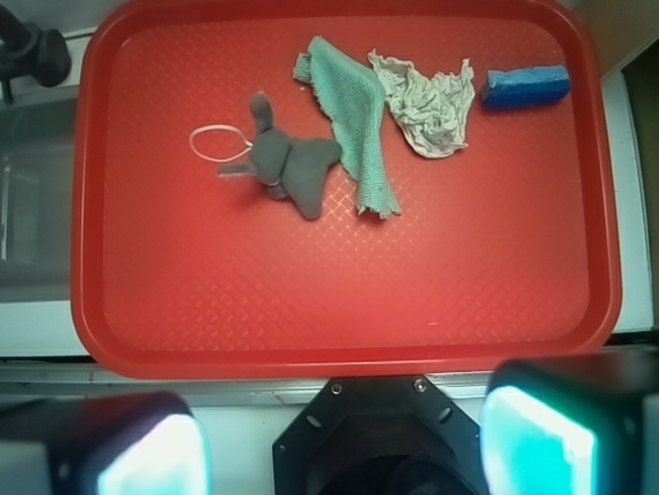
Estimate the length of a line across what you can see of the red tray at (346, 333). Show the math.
Real size ≈ 40.3 cm
Edge pixels: (75, 190), (612, 190)
Size in the image = 612 − 75 = 537 px
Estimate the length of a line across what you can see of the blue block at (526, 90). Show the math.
Real size ≈ 3.0 cm
Edge pixels: (524, 67), (528, 107)
Size in the image = √((528 − 524)² + (107 − 67)²) = 40 px
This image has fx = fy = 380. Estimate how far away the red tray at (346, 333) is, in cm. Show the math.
Distance = focal length × real size / size in the image = 380 × 40.3 / 537 = 28.5 cm
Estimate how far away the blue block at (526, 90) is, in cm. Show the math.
Distance = focal length × real size / size in the image = 380 × 3.0 / 40 = 28.5 cm
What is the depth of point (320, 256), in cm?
28.3
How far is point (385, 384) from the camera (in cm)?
26.6
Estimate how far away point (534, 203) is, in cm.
28.8
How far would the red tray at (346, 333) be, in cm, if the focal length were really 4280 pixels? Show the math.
Distance = focal length × real size / size in the image = 4280 × 40.3 / 537 = 321.2 cm
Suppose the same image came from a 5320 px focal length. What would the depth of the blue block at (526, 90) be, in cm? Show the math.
Distance = focal length × real size / size in the image = 5320 × 3.0 / 40 = 399.0 cm
